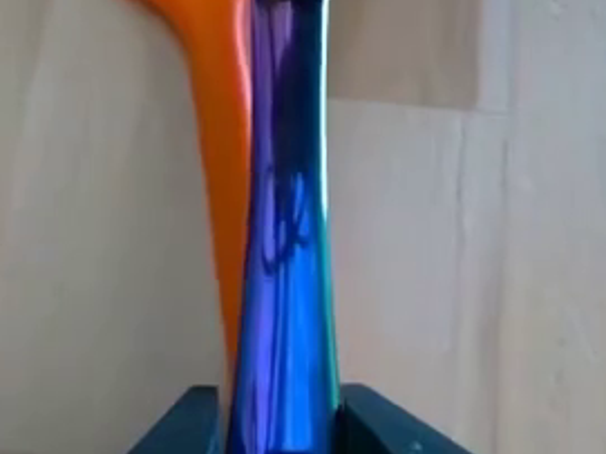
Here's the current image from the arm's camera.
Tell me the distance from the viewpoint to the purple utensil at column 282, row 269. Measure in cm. Its depth is about 9.8 centimetres.
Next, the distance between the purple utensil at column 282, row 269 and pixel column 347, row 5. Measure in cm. Roughly 6.5 centimetres.
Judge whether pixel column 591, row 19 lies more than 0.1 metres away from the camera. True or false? true
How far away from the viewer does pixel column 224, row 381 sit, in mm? 117 millimetres.
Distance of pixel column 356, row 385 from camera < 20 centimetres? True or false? true
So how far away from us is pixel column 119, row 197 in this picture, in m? Its depth is about 0.127 metres.
